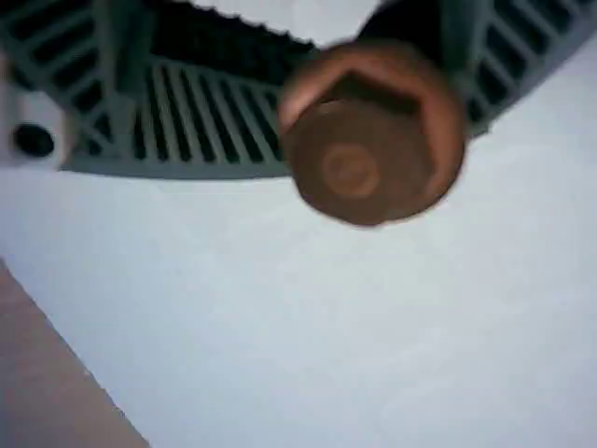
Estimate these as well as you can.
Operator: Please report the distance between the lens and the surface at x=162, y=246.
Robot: 8.6 inches
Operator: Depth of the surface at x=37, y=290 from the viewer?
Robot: 7.4 inches
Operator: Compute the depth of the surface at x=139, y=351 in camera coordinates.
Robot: 7.6 inches
